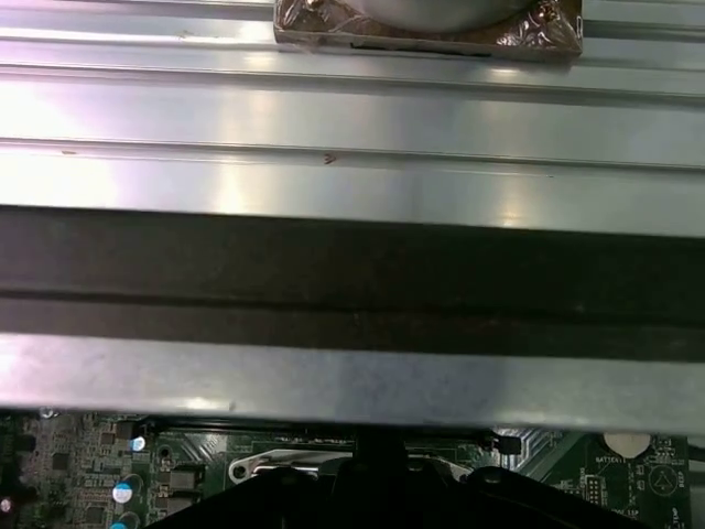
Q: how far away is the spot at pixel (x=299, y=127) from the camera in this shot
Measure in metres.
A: 0.227 m
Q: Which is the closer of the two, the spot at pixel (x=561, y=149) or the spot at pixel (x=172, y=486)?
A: the spot at pixel (x=172, y=486)
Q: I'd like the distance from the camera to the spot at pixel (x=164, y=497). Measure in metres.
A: 0.178 m
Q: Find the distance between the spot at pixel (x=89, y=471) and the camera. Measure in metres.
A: 0.179 m
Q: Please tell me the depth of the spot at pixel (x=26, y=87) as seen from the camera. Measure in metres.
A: 0.225 m
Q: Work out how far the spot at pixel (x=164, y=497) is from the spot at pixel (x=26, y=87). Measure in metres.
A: 0.214 m
